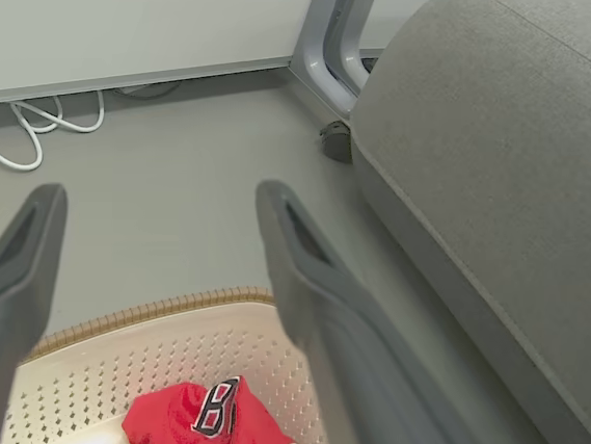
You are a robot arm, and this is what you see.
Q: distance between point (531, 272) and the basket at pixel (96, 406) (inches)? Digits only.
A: 15.5
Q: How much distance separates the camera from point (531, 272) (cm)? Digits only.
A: 50.0
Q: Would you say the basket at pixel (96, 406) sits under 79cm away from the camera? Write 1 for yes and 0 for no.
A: 1
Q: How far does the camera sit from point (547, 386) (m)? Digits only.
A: 0.513
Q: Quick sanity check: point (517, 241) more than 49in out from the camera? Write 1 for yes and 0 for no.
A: 0
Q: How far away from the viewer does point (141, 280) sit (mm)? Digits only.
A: 578
